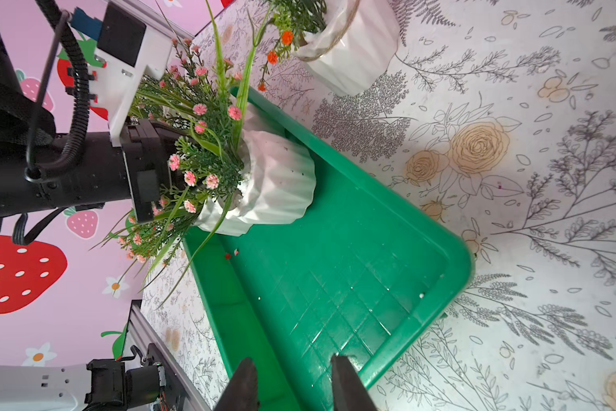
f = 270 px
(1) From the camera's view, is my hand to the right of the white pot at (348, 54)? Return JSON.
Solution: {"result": false}
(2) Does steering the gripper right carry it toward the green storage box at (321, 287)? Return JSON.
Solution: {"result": true}
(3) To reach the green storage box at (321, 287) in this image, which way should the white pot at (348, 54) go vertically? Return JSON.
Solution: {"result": "down"}
